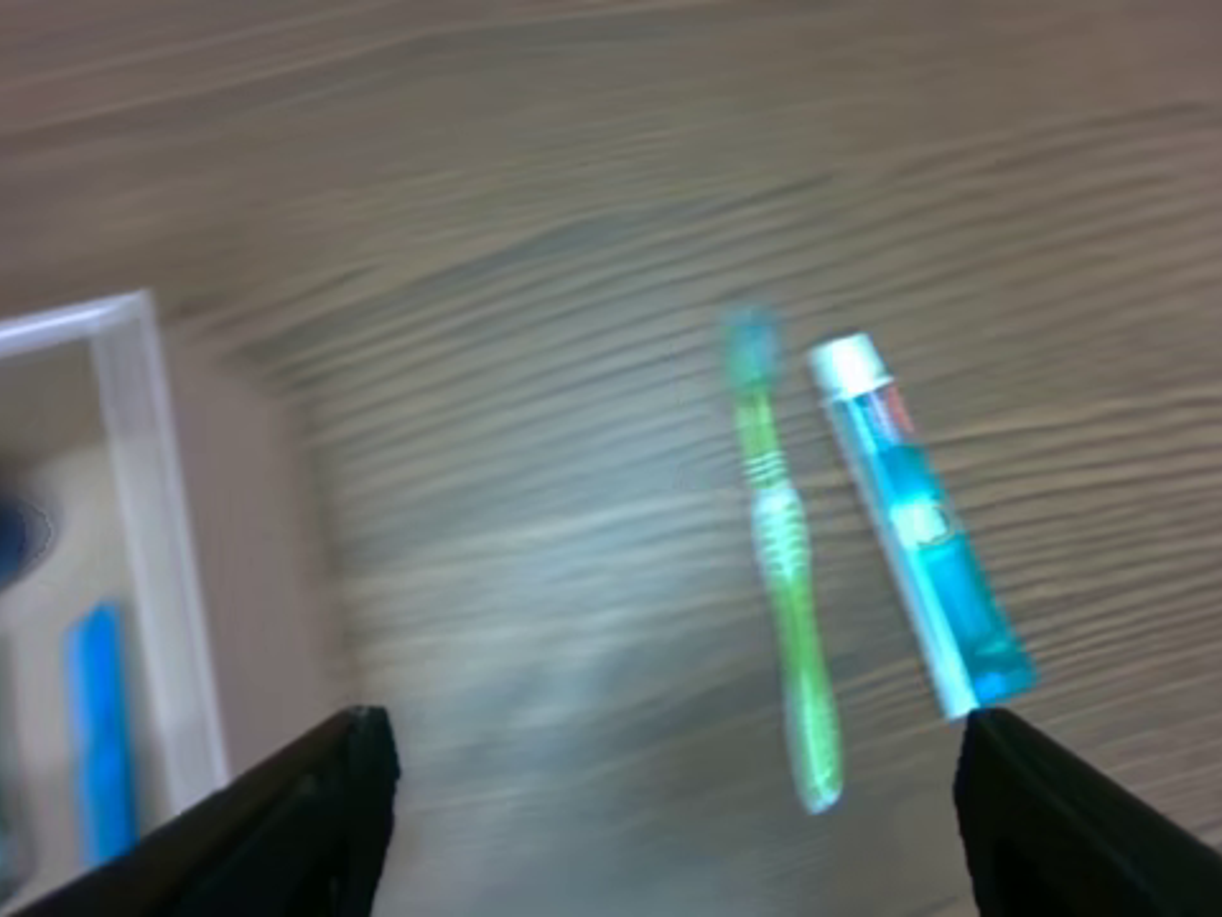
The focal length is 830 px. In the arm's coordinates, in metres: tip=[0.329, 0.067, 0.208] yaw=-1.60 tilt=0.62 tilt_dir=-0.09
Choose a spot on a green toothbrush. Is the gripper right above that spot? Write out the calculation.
Green toothbrush: pixel (752, 329)
Going straight down, the gripper lands at: (641, 656)
Offset right in the picture ≈ 0.043 m
Offset up in the picture ≈ 0.129 m
Picture right, in the arm's axes = (cos(yaw), sin(yaw)) = (cos(-1.60), sin(-1.60)) = (-0.029, -1.000)
Picture up, in the arm's axes = (-sin(yaw), cos(yaw)) = (1.000, -0.029)
Move = offset right × picture right + offset up × picture up = 0.043 × (-0.029, -1.000) + 0.129 × (1.000, -0.029) = (0.128, -0.047) m
Target = tip + move = (0.329, 0.067) + (0.128, -0.047) = (0.457, 0.020) m
Distance to move = √(0.128² + (-0.047)²) = 0.136 m
Lined up (within 0.02 m)? 0.136 ≥ 0.02, so no
